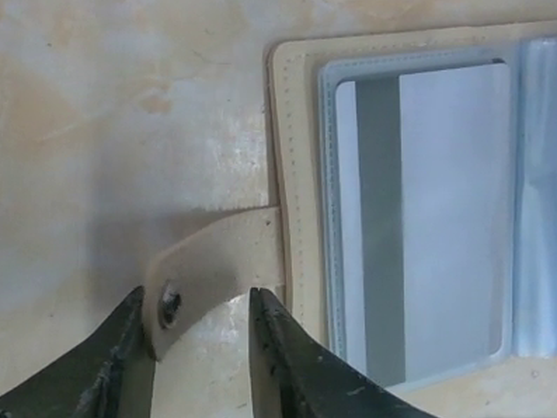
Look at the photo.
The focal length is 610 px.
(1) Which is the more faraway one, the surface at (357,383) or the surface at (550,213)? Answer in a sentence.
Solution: For the surface at (357,383) versus the surface at (550,213), the deeper object is the surface at (550,213).
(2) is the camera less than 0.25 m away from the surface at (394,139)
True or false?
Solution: true
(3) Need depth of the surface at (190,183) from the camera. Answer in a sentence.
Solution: From the lens, the surface at (190,183) is about 0.149 m away.
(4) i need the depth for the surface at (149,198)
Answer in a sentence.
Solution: Seen from the camera, the surface at (149,198) lies at a depth of 0.145 m.
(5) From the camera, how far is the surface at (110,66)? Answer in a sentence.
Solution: The range from the camera to the surface at (110,66) is 0.135 m.
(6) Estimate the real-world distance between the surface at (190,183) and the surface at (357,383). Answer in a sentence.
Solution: The distance separating the surface at (190,183) and the surface at (357,383) is roughly 0.076 m.
